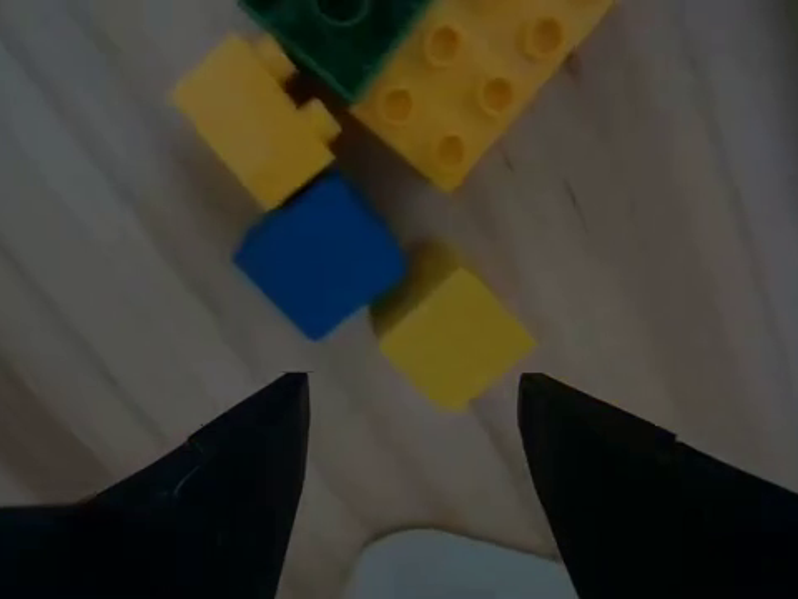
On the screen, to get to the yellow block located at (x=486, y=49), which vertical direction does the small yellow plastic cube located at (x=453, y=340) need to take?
up
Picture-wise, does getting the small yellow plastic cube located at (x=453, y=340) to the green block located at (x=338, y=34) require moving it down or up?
up
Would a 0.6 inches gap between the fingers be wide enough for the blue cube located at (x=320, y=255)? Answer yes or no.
no
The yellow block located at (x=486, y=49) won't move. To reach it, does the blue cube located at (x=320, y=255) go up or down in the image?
up
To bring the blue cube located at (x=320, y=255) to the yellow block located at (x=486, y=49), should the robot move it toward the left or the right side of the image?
right
